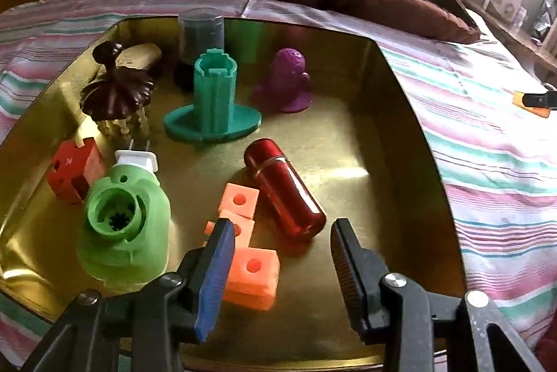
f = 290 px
Operator: What's the length of the vector from the teal stand at <214, 119> to the striped cloth at <525, 192> in centimeters? Answer in a sentence.
Robot: It's about 34.1 centimeters.
Operator: Before I do anything, I need to know how wide the dark red cylinder is. Use centimeters. Tell me briefly.
Robot: Probably around 2.4 centimeters.
Operator: Is it the striped cloth or the teal stand at <214, 119> that's farther from the camera? Answer in a sentence.
Robot: It would be the striped cloth.
Operator: Report the depth value at the gold tray. Use centimeters. Answer in a sentence.
Robot: It's 23.4 centimeters away.
